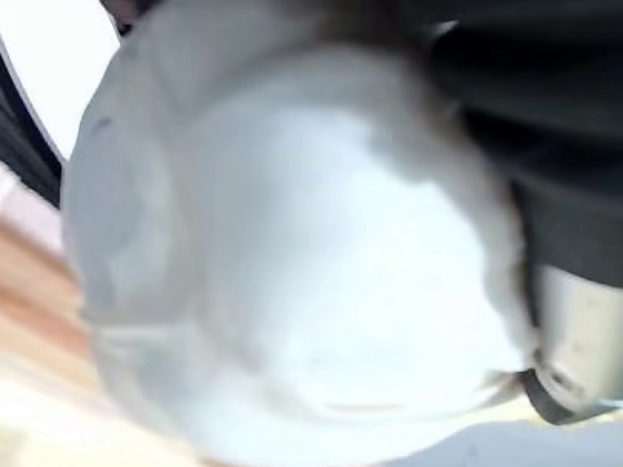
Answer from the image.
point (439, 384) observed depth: 8 cm
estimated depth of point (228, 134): 7 cm
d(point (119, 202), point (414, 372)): 6 cm
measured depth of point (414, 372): 7 cm
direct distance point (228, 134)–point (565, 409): 8 cm
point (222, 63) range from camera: 7 cm
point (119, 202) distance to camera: 8 cm
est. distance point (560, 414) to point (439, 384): 3 cm
